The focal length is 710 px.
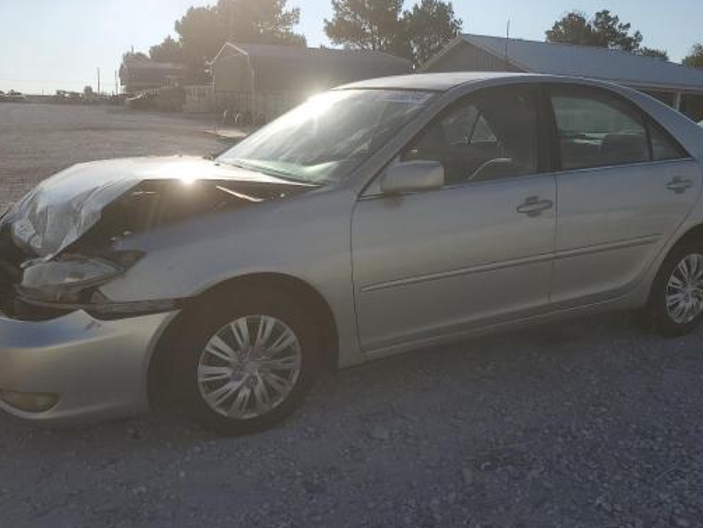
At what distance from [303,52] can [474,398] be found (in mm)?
41650

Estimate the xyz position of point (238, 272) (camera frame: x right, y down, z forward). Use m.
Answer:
(-0.48, 0.04, 3.07)

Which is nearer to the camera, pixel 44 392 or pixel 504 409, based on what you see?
pixel 44 392

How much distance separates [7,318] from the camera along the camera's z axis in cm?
297

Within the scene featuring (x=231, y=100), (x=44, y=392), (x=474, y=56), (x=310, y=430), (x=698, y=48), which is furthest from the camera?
(x=698, y=48)

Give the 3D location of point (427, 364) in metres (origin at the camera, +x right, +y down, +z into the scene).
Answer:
(0.45, 0.60, 4.19)

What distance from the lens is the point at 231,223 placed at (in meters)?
3.11

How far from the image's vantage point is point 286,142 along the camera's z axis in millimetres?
4171

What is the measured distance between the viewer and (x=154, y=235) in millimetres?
3023

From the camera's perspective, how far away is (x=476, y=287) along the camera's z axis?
367cm

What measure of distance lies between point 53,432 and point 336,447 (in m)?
1.32

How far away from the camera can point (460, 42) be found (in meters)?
29.1

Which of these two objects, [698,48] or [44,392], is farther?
[698,48]

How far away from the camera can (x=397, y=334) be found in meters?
3.54

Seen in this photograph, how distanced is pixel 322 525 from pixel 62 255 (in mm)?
1583

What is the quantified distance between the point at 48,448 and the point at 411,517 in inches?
65.3

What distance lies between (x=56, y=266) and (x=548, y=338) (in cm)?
306

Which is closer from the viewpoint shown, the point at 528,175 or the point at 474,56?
the point at 528,175

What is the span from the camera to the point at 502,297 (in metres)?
3.79

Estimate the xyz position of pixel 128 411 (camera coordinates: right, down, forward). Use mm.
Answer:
(-946, 624, 3041)

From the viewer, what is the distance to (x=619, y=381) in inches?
157

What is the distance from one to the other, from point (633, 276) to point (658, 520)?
1.93 metres

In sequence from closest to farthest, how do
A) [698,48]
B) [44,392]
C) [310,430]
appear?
[44,392], [310,430], [698,48]
